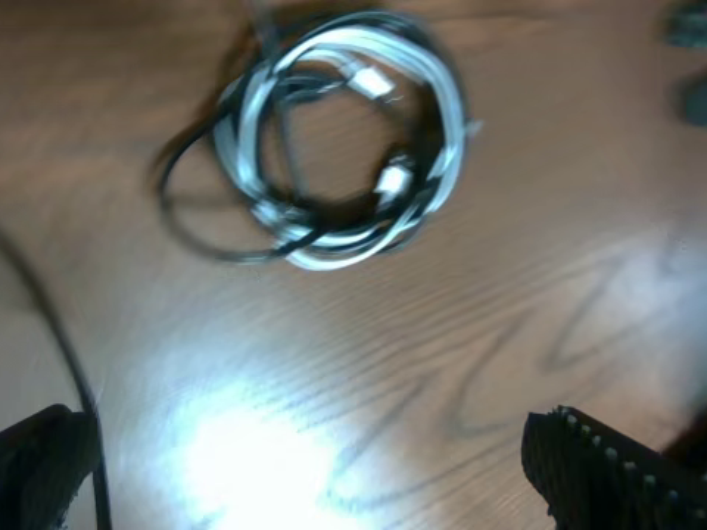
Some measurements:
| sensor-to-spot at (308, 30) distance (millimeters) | 233 |
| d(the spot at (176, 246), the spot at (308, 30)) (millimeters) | 124 |
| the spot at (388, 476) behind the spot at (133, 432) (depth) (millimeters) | 78 |
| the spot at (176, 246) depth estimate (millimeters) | 227 |
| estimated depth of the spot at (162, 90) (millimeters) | 216 |
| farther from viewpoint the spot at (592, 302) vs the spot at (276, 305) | spot at (592, 302) |
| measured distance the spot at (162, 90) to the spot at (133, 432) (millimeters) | 166 |
